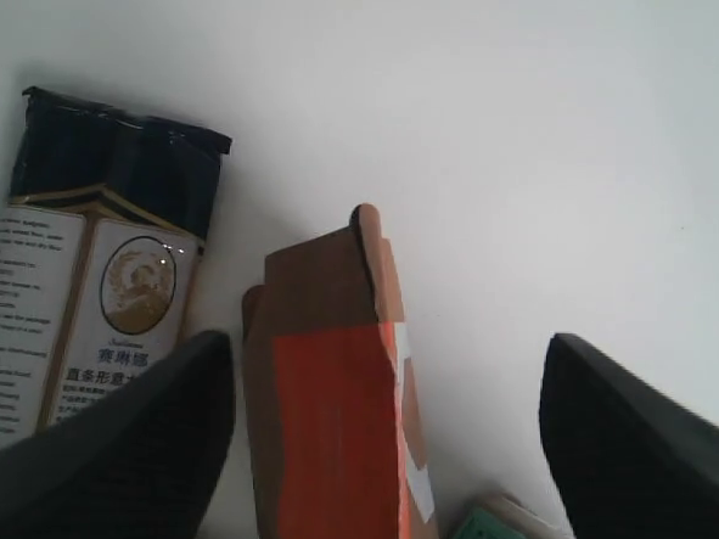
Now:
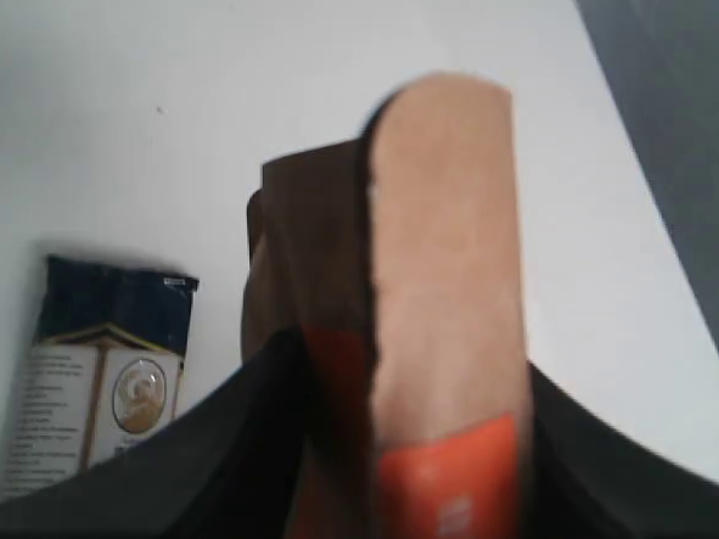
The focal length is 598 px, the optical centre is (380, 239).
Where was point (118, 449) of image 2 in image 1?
[103, 354]
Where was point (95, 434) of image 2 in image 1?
[74, 331]
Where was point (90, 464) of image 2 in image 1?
[66, 369]
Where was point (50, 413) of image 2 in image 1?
[16, 296]
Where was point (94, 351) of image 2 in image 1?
[80, 219]
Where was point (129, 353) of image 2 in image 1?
[128, 227]
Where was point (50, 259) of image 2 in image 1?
[32, 92]
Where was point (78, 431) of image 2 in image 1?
[51, 323]
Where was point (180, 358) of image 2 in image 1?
[199, 240]
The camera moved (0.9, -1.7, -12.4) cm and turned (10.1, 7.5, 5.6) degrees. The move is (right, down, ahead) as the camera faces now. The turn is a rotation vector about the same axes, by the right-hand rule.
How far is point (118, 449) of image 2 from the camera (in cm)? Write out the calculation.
In image 1: (103, 354)
Lens distortion: small
Corrected for the turn = (103, 354) rotated by (-10.1, -7.5, -5.6) degrees = (1, 517)
Parallax in x = 1 - 118 = -117 px
Pixels from centre = 1 - 380 = -379 px
Depth = (focal length · move right - pixels from centre · move ahead) / parallax = (598 · 0.9 - (-379) · (-12.4)) / (-117) = (538.2 - 4699.6) / (-117) = -4161.4 / (-117) = 35.6 cm
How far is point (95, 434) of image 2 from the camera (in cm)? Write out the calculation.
In image 1: (74, 331)
Lens distortion: small
Corrected for the turn = (74, 331) rotated by (-10.1, -7.5, -5.6) degrees = (-34, 494)
Parallax in x = -34 - 95 = -129 px
Pixels from centre = -34 - 380 = -414 px
Depth = (focal length · move right - pixels from centre · move ahead) / parallax = (598 · 0.9 - (-414) · (-12.4)) / (-129) = (538.2 - 5133.6) / (-129) = -4595.4 / (-129) = 35.6 cm
